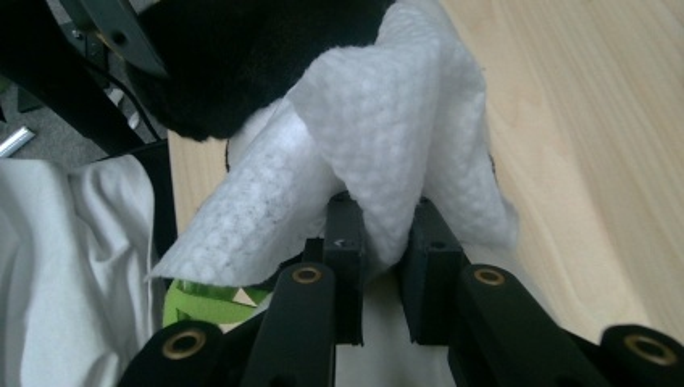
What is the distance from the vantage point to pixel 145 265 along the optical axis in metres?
0.294

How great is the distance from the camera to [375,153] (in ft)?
0.264

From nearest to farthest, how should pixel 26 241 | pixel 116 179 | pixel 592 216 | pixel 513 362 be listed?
pixel 513 362 < pixel 592 216 < pixel 26 241 < pixel 116 179

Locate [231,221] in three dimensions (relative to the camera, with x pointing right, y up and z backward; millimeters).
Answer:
(-27, -7, -87)

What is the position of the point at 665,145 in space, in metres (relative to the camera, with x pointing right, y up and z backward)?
(0.200, 0.029, -0.215)

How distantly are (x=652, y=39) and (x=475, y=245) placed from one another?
9.54 inches

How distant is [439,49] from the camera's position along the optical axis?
0.077 m

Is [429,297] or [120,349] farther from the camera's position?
[120,349]

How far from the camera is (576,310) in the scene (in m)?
0.194

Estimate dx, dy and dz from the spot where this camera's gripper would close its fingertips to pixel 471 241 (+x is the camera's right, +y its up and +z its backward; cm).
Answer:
(3.4, -0.9, -0.2)

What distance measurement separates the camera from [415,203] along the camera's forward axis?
0.090 meters

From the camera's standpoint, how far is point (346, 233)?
0.079m

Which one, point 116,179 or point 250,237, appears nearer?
point 250,237

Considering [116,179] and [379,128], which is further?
[116,179]

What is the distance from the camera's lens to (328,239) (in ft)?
0.251

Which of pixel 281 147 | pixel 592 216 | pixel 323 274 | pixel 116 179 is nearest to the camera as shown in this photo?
pixel 323 274

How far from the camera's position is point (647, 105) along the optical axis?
0.224m

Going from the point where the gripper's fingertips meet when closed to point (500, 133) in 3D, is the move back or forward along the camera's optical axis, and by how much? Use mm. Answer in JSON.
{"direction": "forward", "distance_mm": 119}

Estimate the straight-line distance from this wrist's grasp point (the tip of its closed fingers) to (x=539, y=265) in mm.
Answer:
144

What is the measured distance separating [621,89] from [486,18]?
10.3cm

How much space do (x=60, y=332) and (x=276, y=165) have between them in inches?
10.33

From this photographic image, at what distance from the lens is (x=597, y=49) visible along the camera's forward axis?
24.0 centimetres

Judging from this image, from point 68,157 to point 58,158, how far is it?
0.032 m

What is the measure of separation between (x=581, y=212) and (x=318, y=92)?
0.202 meters

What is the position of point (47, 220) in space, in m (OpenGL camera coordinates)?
(-0.237, -0.022, -0.280)

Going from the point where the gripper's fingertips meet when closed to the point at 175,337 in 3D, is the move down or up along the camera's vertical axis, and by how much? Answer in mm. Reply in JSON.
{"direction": "down", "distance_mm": 17}

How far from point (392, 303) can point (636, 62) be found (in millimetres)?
261
